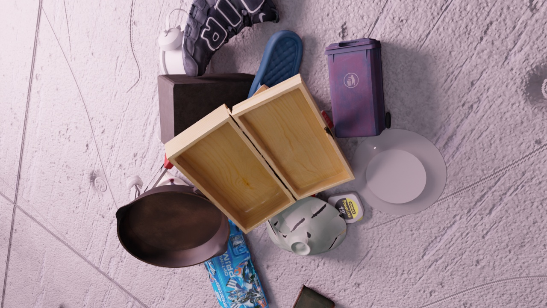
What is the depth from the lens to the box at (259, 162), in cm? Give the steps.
Opposite edges: (172, 164), (310, 93)
Real span across the view ≈ 27.4 cm
Span in the image = √((310 − 172)² + (164 − 93)²) = 155 px
Focal length ≈ 390 px
Depth = focal length × real span / span in the image = 390 × 27.4 / 155 = 68.9 cm
